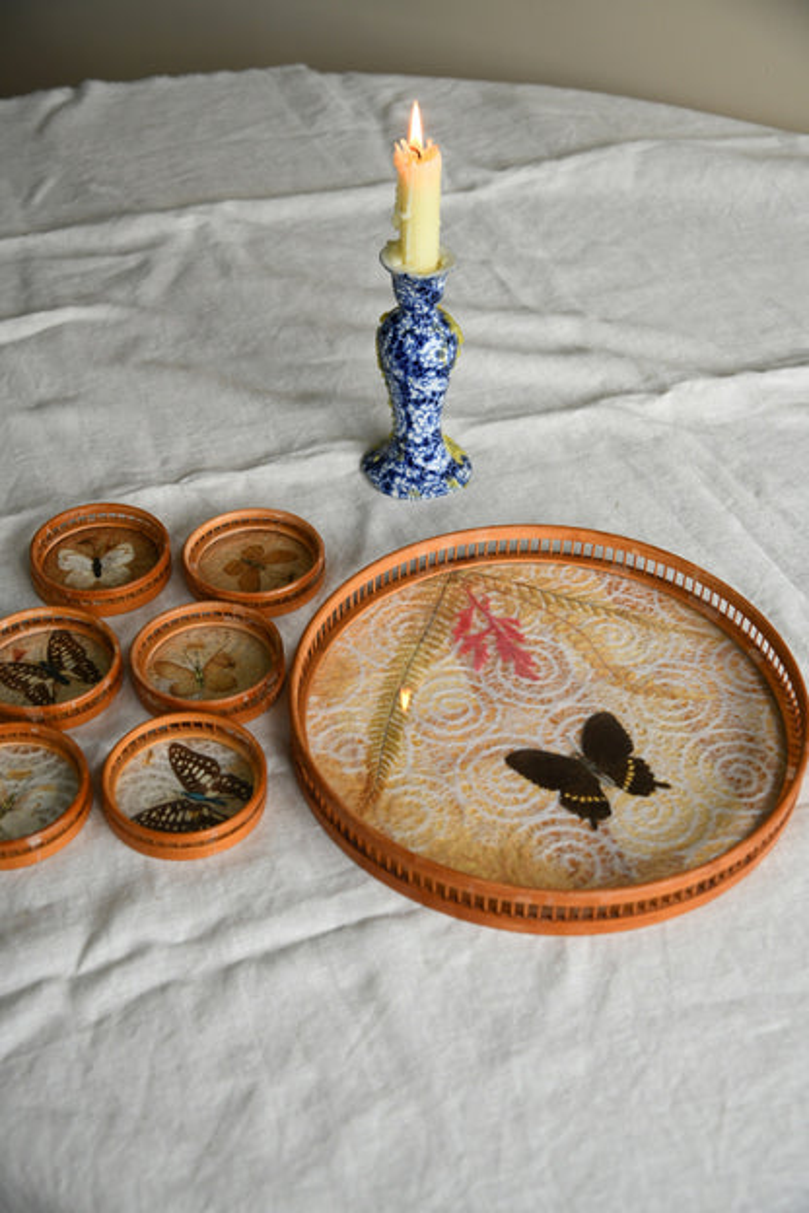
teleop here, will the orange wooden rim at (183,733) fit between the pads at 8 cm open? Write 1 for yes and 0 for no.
0
